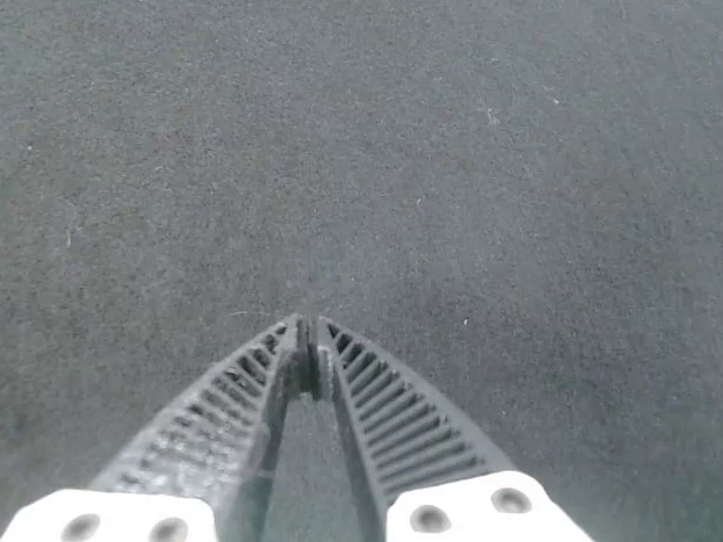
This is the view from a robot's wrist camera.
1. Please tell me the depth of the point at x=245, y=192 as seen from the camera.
199 mm
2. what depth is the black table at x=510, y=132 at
211 mm
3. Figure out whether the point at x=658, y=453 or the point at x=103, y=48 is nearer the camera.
The point at x=658, y=453
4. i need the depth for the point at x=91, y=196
196 mm
